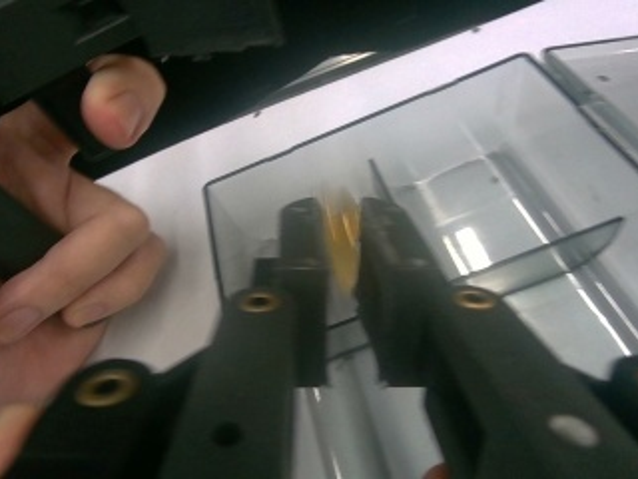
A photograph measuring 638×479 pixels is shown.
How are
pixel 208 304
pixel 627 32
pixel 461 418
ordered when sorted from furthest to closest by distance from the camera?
pixel 627 32, pixel 208 304, pixel 461 418

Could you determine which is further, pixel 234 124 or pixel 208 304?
pixel 234 124

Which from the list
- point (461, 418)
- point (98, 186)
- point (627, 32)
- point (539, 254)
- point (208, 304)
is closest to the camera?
point (461, 418)

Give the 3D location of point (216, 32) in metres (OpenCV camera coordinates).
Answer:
(-0.025, -0.050, 0.105)

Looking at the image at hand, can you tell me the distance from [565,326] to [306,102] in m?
0.164

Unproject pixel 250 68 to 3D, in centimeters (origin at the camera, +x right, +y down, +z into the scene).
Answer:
(-3.7, -9.1, 22.9)

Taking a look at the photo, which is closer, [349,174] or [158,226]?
[349,174]

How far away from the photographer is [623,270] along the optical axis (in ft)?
0.456

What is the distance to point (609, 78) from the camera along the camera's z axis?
18.5 centimetres

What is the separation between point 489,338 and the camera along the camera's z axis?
0.065 metres

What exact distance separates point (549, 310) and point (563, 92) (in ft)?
0.229

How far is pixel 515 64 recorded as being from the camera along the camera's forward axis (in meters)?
0.150

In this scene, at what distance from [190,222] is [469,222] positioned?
0.419 feet

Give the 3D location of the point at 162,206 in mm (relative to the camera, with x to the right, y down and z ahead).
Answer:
(-81, -17, 222)

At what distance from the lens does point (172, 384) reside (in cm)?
6.2

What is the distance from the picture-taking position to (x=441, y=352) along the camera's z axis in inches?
2.70

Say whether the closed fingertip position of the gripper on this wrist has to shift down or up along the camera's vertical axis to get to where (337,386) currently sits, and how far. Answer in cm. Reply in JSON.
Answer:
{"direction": "down", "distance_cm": 4.4}

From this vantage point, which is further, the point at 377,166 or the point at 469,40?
the point at 469,40

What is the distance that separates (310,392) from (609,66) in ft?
0.606

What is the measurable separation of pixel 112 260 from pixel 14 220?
0.032 m

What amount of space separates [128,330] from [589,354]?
17.4 cm

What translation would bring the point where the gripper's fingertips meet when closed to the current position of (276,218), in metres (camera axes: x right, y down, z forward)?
(-0.024, -0.015, 0.070)

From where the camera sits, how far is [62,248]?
0.473 ft

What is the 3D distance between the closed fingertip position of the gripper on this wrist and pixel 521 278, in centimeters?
6.7

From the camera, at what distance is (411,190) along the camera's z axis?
0.600ft

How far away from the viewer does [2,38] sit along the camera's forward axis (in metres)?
0.095

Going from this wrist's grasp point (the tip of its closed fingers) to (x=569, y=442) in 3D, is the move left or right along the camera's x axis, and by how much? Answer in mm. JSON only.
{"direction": "right", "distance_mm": 22}
